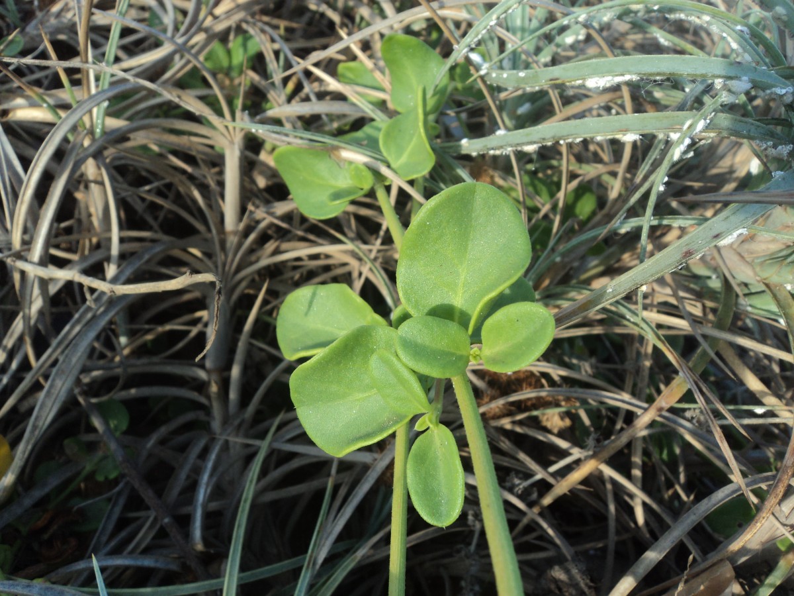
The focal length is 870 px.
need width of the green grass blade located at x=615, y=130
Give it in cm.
Best guess: 0.5 cm.
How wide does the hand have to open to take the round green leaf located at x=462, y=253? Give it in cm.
Looks like 3.2 cm.
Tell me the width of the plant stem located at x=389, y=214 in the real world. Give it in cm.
Around 0.4 cm across.
